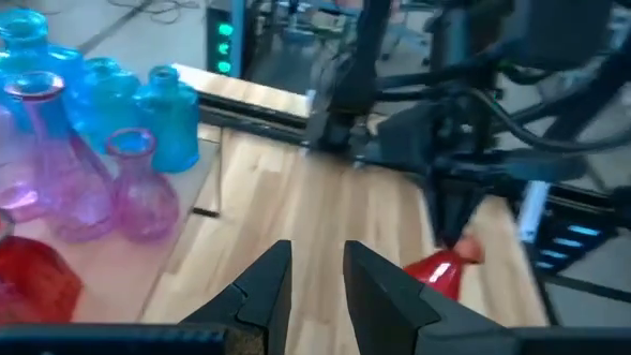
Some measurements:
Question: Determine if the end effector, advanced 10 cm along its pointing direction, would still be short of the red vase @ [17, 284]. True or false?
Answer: False.

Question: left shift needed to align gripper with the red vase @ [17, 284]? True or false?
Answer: True.

